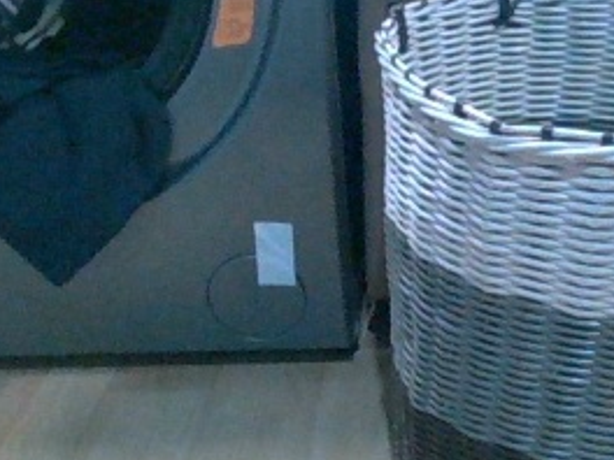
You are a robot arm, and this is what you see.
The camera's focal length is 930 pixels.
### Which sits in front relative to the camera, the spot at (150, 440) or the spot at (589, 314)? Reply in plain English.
The spot at (589, 314), it seems.

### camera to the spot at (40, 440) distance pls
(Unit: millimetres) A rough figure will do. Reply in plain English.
999 millimeters, roughly.

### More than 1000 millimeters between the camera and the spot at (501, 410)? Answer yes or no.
no

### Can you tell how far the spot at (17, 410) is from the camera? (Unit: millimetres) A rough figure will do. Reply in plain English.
I'd estimate 1049 millimeters.

